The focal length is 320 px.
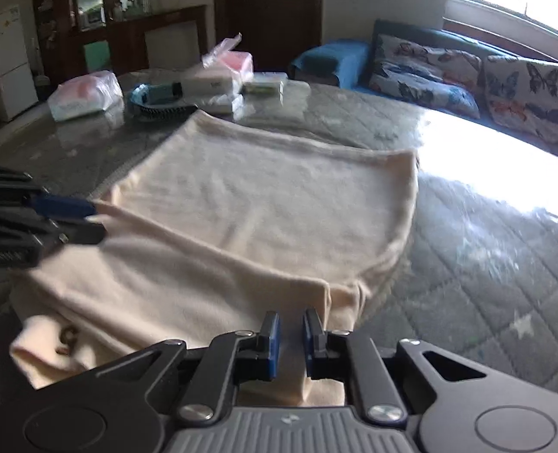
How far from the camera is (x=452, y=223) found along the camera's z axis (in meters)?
0.259

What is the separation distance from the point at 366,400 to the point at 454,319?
0.544 ft

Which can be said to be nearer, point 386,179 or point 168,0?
point 386,179

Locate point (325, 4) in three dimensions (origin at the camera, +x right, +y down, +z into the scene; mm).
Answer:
(291, -1477, 1743)

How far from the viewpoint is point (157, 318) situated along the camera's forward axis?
0.596ft

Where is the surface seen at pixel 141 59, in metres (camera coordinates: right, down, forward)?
(-1.190, -1.448, 2.336)

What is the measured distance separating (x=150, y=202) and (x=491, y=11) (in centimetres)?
273.9

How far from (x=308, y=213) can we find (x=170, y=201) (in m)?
0.126

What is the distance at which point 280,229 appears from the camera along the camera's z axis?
0.256 meters

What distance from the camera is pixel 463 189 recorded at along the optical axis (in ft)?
0.987

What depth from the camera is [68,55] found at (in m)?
3.074

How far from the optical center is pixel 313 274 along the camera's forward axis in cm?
22.0

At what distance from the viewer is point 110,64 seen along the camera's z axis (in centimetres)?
308.7

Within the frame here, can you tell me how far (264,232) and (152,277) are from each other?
0.093m

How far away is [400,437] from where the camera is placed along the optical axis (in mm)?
45

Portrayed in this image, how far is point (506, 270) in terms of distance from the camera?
21.6 cm

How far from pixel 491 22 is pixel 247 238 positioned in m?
2.689

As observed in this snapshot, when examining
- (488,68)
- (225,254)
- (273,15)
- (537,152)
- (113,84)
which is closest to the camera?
(225,254)

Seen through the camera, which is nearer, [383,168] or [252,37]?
[383,168]

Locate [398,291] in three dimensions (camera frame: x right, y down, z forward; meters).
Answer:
(0.081, 0.044, 0.206)

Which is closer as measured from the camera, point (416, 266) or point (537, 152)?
point (416, 266)

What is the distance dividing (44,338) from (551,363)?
0.338 metres

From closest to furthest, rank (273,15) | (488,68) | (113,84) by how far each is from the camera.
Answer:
1. (113,84)
2. (488,68)
3. (273,15)
